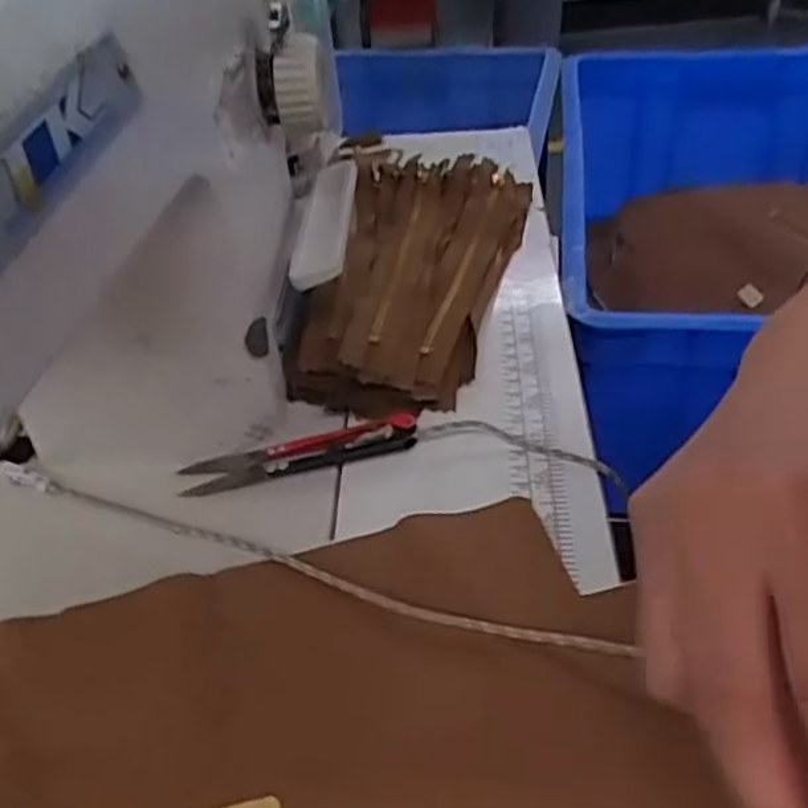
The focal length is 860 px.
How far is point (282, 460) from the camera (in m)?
0.373
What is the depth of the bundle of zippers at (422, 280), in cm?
48.5
